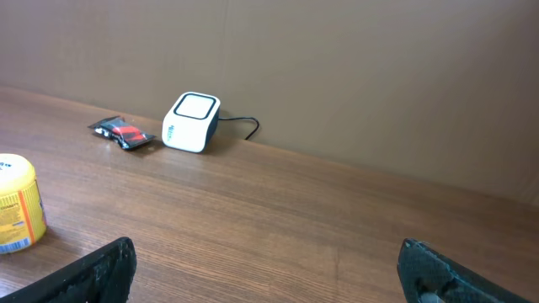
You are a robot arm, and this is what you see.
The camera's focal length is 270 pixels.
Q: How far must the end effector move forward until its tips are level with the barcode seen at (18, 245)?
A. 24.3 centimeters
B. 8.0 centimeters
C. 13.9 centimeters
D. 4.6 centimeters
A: C.
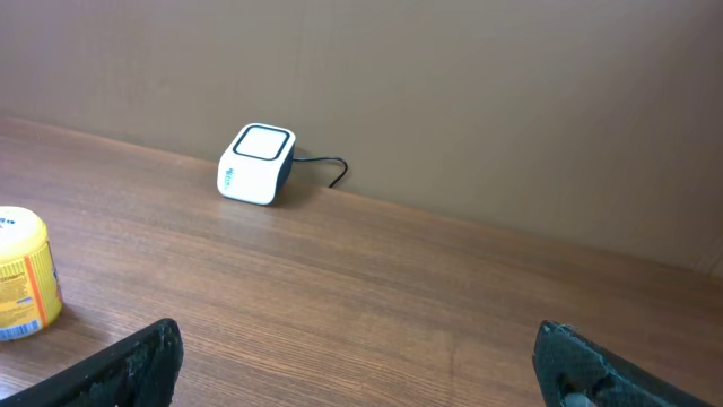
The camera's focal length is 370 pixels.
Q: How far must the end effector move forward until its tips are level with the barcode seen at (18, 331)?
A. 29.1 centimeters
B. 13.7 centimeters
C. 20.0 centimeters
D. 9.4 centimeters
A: B.
